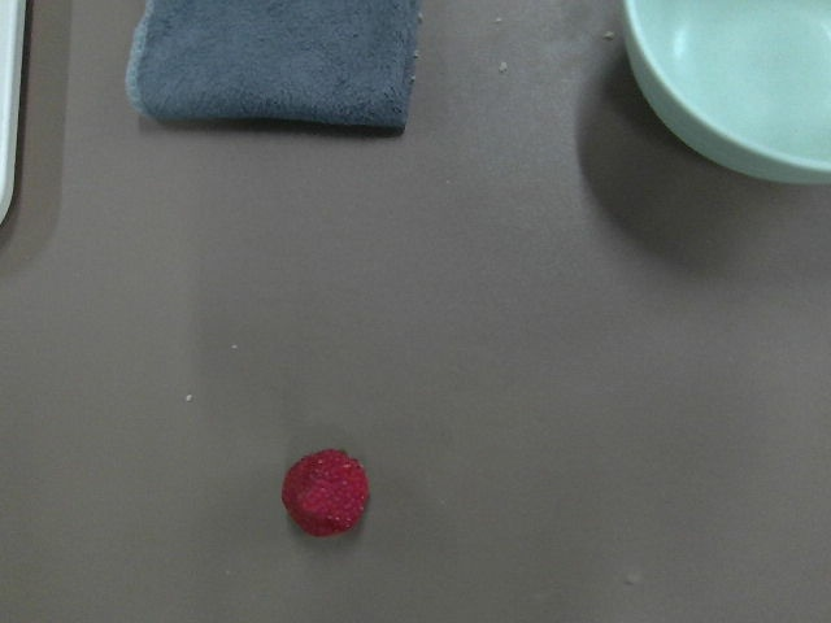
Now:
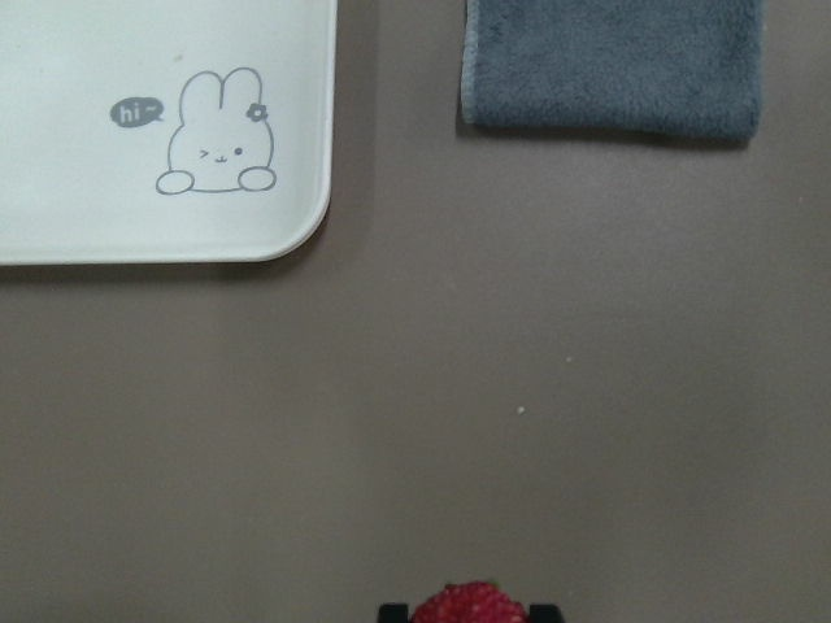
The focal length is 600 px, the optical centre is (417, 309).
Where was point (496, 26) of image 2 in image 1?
[167, 19]
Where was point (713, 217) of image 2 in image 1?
[366, 202]
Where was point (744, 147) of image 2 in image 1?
[399, 134]
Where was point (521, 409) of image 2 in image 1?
[189, 397]
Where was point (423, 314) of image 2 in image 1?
[100, 304]
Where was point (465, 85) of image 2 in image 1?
[130, 79]
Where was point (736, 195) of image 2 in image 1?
[388, 180]
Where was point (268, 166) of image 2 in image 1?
out of view
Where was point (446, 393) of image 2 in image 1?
[117, 381]
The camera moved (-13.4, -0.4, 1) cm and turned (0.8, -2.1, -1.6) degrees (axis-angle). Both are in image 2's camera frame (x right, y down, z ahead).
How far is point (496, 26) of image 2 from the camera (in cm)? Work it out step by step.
Match in image 1: (167, 19)
Lens distortion: small
Corrected for the turn = (167, 19) rotated by (-0.8, 2.1, 1.6) degrees = (202, 27)
Parallax in x = 202 − 496 = -294 px
Pixels from centre = 202 − 417 = -215 px
Depth = (focal length × move right − pixels from centre × move ahead) / parallax = (600 × (-13.4) − (-215) × 1) / (-294) = (-8040 − (-215)) / (-294) = -7825 / (-294) = 26.6 cm
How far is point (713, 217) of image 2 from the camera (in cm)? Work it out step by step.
Match in image 1: (366, 202)
Lens distortion: small
Corrected for the turn = (366, 202) rotated by (-0.8, 2.1, 1.6) degrees = (391, 210)
Parallax in x = 391 − 713 = -322 px
Pixels from centre = 391 − 417 = -26 px
Depth = (focal length × move right − pixels from centre × move ahead) / parallax = (600 × (-13.4) − (-26) × 1) / (-322) = (-8040 − (-26)) / (-322) = -8014 / (-322) = 24.9 cm
